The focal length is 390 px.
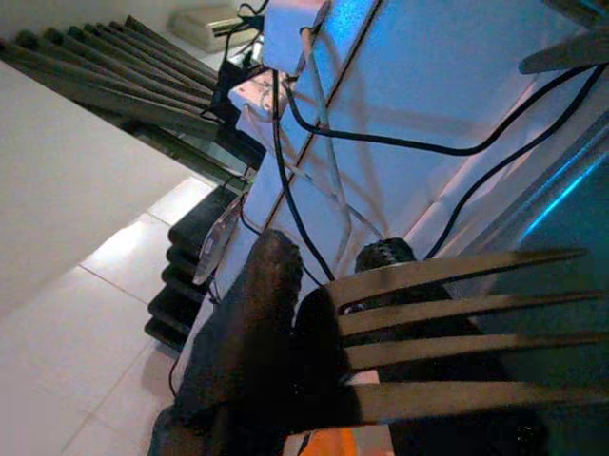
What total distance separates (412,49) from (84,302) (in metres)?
0.891

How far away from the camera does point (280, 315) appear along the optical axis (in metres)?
0.070

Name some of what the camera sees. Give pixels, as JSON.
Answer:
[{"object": "fork", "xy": [457, 332]}]

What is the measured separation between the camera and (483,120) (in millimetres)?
362

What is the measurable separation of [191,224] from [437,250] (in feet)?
1.383

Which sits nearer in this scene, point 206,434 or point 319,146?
point 206,434

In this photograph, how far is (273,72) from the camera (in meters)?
0.402

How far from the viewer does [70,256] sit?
3.114ft

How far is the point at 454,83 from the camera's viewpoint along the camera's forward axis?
13.82 inches

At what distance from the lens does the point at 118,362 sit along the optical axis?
0.839 metres

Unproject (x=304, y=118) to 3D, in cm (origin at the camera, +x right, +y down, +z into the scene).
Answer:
(0.2, -11.1, 40.1)

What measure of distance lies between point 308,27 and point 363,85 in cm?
7.8

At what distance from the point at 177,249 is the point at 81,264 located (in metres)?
0.412

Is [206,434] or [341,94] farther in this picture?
[341,94]

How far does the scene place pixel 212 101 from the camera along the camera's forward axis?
1.636 ft

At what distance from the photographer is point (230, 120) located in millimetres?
503

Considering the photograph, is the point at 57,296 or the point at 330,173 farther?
the point at 57,296

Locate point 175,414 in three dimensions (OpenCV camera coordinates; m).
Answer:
(-0.024, 0.035, 0.071)
